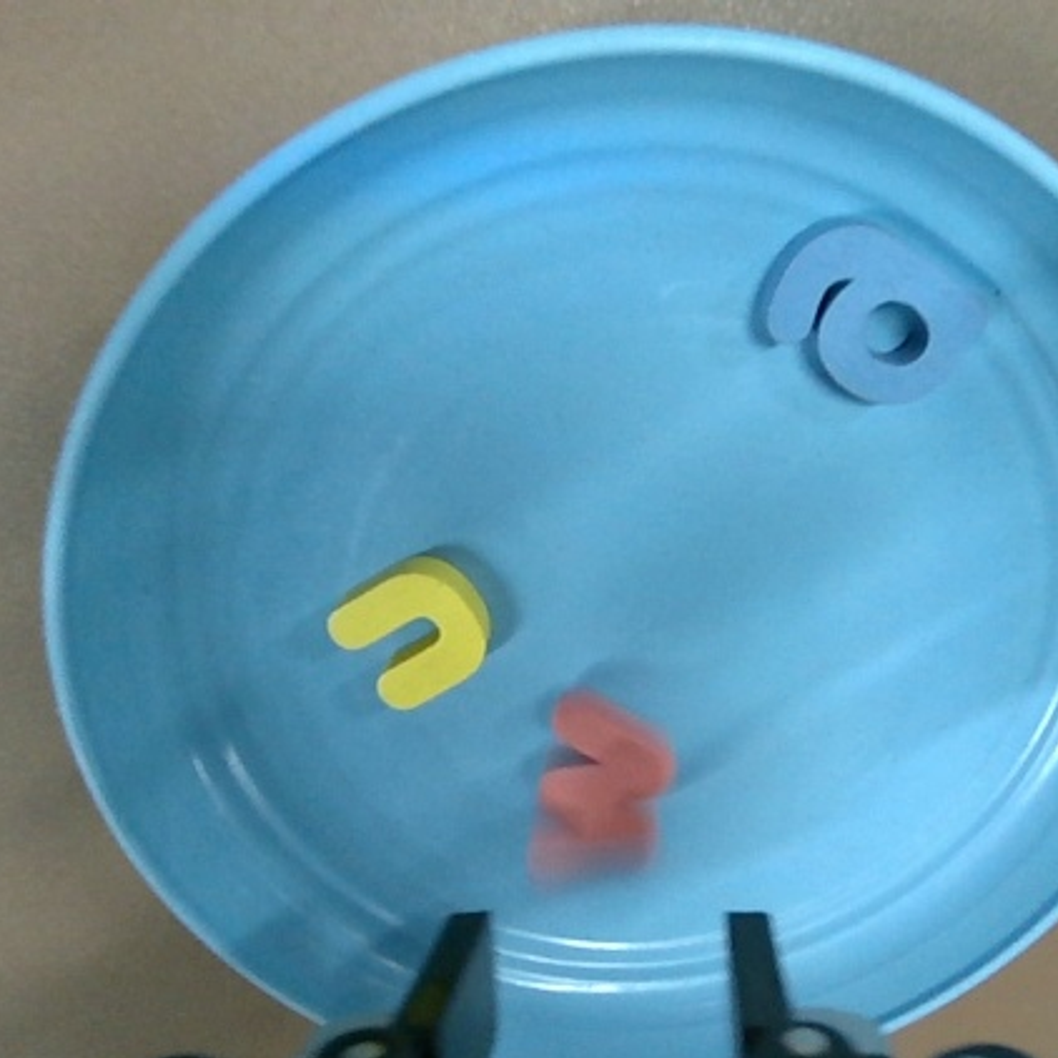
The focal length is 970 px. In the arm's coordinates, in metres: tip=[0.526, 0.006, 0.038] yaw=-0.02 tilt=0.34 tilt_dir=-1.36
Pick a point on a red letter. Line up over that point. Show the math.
Red letter: pixel (600, 783)
Spot straight below the gripper: (602, 820)
Offset right in the image ≈ 0.000 m
Offset up in the image ≈ 0.009 m
Image right, in the arm's axes = (cos(yaw), sin(yaw)) = (cos(-0.02), sin(-0.02)) = (1.000, -0.020)
Image up, in the arm's axes = (-sin(yaw), cos(yaw)) = (0.020, 1.000)
Move = offset right × image right + offset up × image up = 0.000 × (1.000, -0.020) + 0.009 × (0.020, 1.000) = (0.000, 0.009) m
New position = tip + move = (0.526, 0.006) + (0.000, 0.009) = (0.526, 0.015) m
Distance to move = √(0.000² + 0.009²) = 0.009 m
Lined up before moving (within 0.02 m)? 0.009 < 0.02, so yes
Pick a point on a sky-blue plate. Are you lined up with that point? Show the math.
Sky-blue plate: pixel (244, 374)
Spot straight below the gripper: (602, 820)
Offset right in the image ≈ -0.051 m
Offset up in the image ≈ 0.094 m
Image right, in the arm's axes = (cos(yaw), sin(yaw)) = (cos(-0.02), sin(-0.02)) = (1.000, -0.020)
Image up, in the arm's axes = (-sin(yaw), cos(yaw)) = (0.020, 1.000)
Move = offset right × image right + offset up × image up = -0.051 × (1.000, -0.020) + 0.094 × (0.020, 1.000) = (-0.049, 0.095) m
New position = tip + move = (0.526, 0.006) + (-0.049, 0.095) = (0.477, 0.101) m
Distance to move = √((-0.049)² + 0.095²) = 0.107 m
Lined up (within 0.02 m)? 0.107 ≥ 0.02, so no
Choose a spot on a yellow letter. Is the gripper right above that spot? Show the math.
Yellow letter: pixel (457, 618)
Spot straight below the gripper: (602, 820)
Offset right in the image ≈ -0.024 m
Offset up in the image ≈ 0.049 m
Image right, in the arm's axes = (cos(yaw), sin(yaw)) = (cos(-0.02), sin(-0.02)) = (1.000, -0.020)
Image up, in the arm's axes = (-sin(yaw), cos(yaw)) = (0.020, 1.000)
Move = offset right × image right + offset up × image up = -0.024 × (1.000, -0.020) + 0.049 × (0.020, 1.000) = (-0.023, 0.049) m
New position = tip + move = (0.526, 0.006) + (-0.023, 0.049) = (0.503, 0.055) m
Distance to move = √((-0.023)² + 0.049²) = 0.054 m
Lined up (within 0.02 m)? 0.054 ≥ 0.02, so no
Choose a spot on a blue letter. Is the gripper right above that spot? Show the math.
Blue letter: pixel (876, 314)
Spot straight below the gripper: (602, 820)
Offset right in the image ≈ 0.049 m
Offset up in the image ≈ 0.099 m
Image right, in the arm's axes = (cos(yaw), sin(yaw)) = (cos(-0.02), sin(-0.02)) = (1.000, -0.020)
Image up, in the arm's axes = (-sin(yaw), cos(yaw)) = (0.020, 1.000)
Move = offset right × image right + offset up × image up = 0.049 × (1.000, -0.020) + 0.099 × (0.020, 1.000) = (0.051, 0.098) m
New position = tip + move = (0.526, 0.006) + (0.051, 0.098) = (0.577, 0.104) m
Distance to move = √(0.051² + 0.098²) = 0.110 m
Lined up (within 0.02 m)? 0.110 ≥ 0.02, so no
